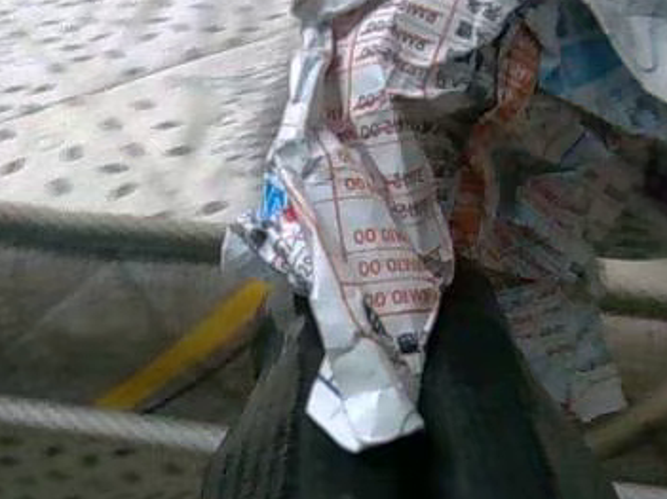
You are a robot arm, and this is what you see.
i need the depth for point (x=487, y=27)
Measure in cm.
approximately 9.2 centimeters
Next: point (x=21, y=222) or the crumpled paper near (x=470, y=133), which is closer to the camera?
the crumpled paper near (x=470, y=133)
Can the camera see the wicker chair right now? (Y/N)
N
